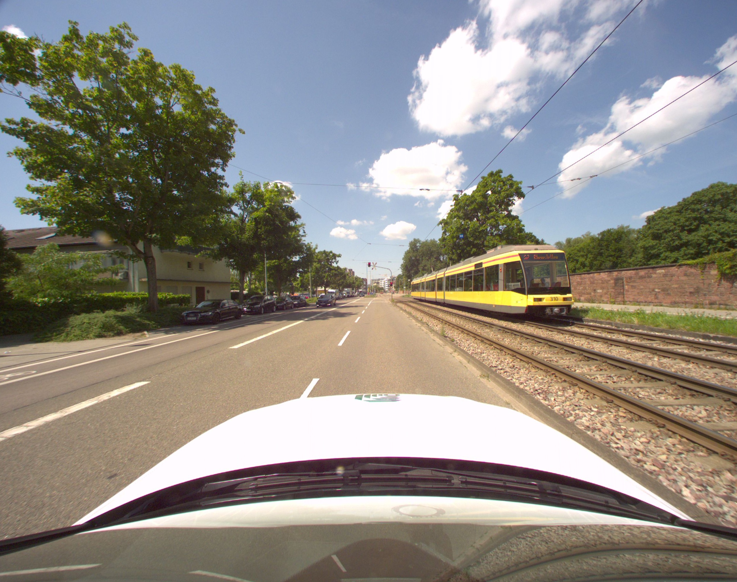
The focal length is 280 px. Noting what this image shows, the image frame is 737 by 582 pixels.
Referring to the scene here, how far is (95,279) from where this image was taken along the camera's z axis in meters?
14.9

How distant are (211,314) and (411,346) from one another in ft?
45.4

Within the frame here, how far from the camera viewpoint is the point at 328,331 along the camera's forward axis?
35.4 ft

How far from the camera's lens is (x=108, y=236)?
49.2 ft

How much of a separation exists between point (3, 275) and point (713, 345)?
24098 mm

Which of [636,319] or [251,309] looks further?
[251,309]

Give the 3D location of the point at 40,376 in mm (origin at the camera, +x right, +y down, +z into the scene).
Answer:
(-6916, 1791, 5720)

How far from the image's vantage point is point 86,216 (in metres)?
14.0

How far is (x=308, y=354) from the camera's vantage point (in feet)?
21.9

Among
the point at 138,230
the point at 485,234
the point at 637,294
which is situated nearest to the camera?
the point at 637,294

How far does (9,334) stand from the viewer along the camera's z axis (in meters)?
12.2

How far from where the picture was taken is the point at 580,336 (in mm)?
8456

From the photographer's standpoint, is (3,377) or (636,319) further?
(636,319)

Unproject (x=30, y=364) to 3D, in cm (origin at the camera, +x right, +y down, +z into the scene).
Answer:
(-915, 197, 736)

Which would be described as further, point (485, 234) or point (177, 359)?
point (485, 234)

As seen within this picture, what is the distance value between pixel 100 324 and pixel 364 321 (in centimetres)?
1170

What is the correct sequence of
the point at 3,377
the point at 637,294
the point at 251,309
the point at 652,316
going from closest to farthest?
1. the point at 3,377
2. the point at 652,316
3. the point at 637,294
4. the point at 251,309

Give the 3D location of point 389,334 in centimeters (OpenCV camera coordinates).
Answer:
(55, 156, 976)

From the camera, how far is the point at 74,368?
635 cm

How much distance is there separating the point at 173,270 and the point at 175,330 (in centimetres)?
1738

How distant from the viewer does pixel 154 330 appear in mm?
14160

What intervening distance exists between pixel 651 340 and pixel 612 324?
2.37 meters

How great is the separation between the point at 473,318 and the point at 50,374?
46.4 feet
